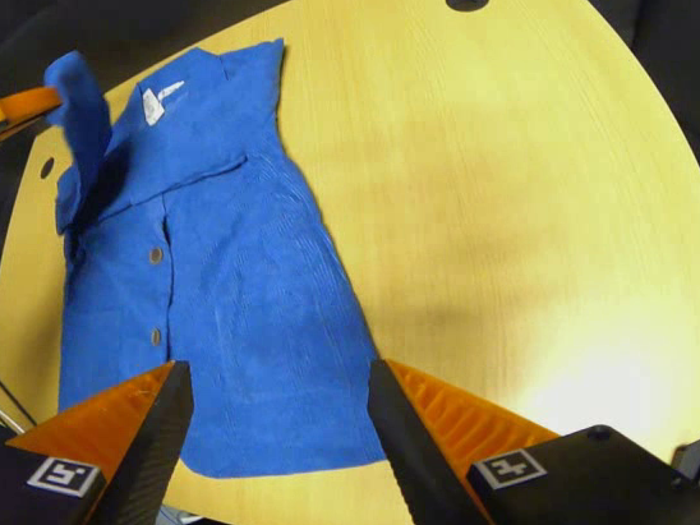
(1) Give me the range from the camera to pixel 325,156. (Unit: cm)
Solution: It's 41.4 centimeters away.
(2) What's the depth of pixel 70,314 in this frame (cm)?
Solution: Roughly 50.9 centimeters from the viewpoint.
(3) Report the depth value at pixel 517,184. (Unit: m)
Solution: The depth is 0.328 meters.
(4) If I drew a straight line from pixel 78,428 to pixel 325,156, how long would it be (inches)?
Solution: About 14.8 inches.
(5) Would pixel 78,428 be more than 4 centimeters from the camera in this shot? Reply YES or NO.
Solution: YES
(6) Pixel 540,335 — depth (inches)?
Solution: It's roughly 11.5 inches from the lens.
